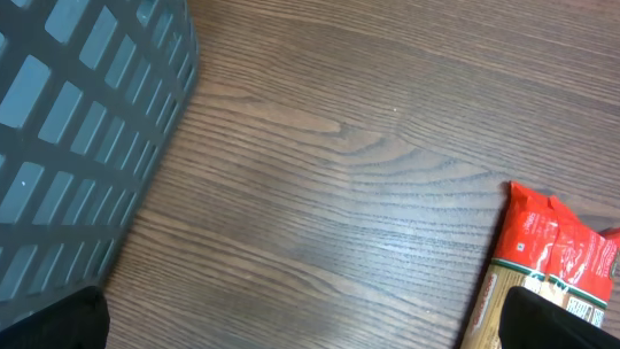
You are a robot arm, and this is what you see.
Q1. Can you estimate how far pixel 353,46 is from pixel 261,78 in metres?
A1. 0.088 meters

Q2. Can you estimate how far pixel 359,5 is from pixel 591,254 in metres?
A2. 0.275 meters

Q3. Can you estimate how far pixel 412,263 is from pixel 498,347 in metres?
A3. 0.223 meters

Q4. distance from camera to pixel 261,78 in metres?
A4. 0.331 meters

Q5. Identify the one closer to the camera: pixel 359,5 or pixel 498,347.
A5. pixel 498,347

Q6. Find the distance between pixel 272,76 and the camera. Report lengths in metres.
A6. 0.331 meters

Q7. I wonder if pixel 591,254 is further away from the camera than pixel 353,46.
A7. no

